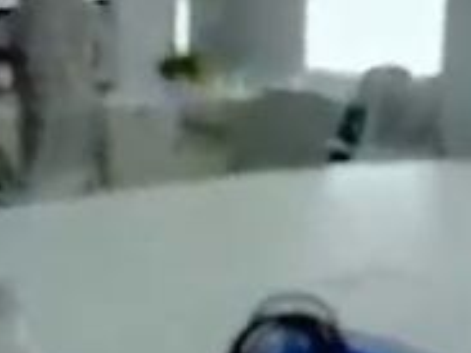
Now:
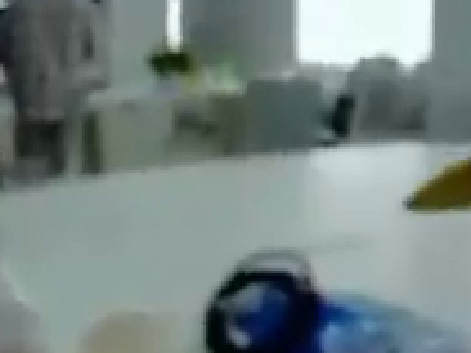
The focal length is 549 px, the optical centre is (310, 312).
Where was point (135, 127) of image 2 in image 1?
[143, 132]
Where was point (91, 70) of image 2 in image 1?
[98, 73]
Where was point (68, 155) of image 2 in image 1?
[74, 158]
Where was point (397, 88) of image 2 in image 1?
[408, 100]
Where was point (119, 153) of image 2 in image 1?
[127, 157]
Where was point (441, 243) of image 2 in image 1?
[460, 276]
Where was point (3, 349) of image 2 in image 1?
out of view
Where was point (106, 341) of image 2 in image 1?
out of view
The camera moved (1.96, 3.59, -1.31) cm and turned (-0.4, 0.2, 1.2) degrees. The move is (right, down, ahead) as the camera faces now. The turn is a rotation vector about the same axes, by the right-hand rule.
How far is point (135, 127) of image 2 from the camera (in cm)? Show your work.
Same point in image 1: (143, 132)
Lens distortion: too large to triangulate
Depth by eye: about 297.9 cm
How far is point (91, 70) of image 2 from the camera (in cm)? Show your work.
Same point in image 1: (98, 73)
Lens distortion: too large to triangulate
Depth by eye: about 236.4 cm
